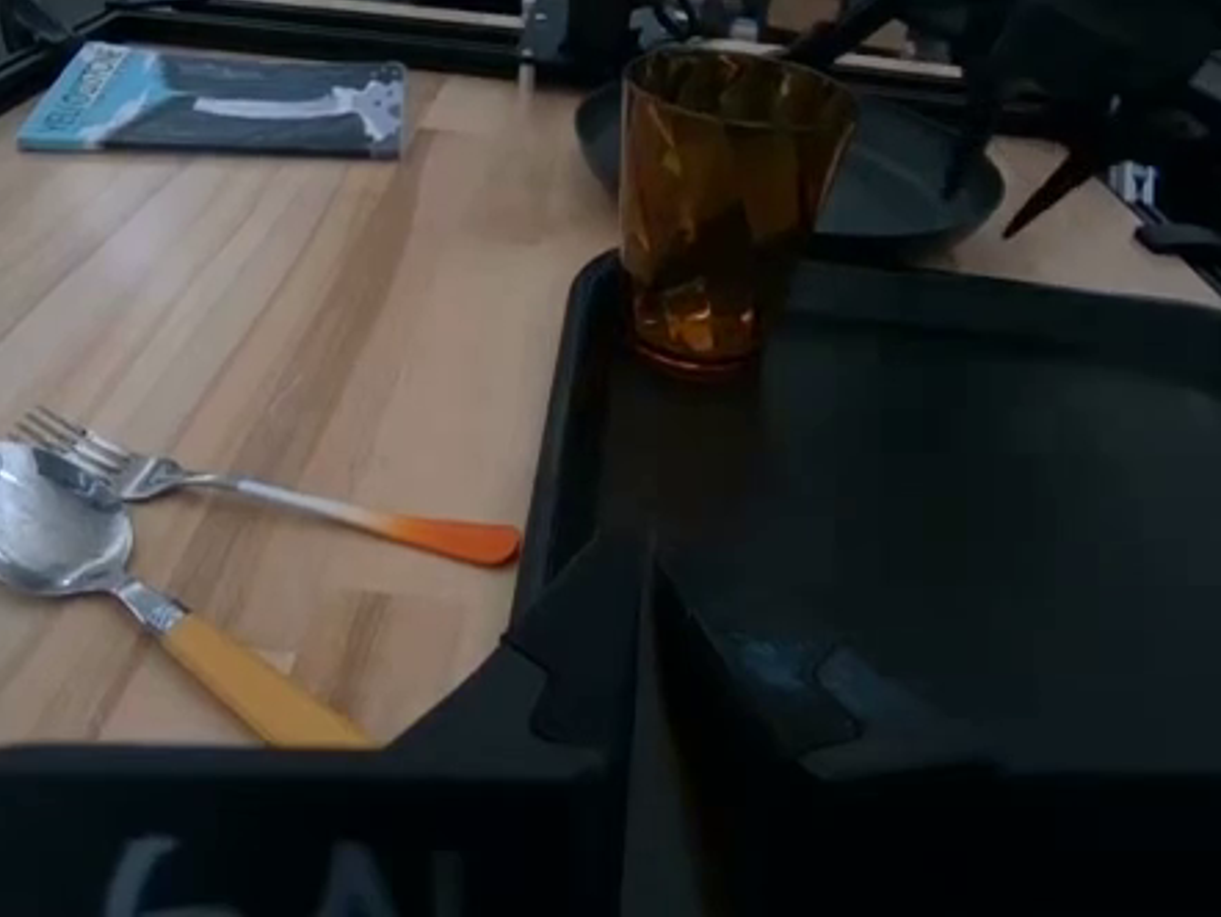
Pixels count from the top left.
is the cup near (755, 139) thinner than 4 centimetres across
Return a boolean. False
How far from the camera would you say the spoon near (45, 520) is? 26.0 centimetres
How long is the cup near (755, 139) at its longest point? 12.8 centimetres
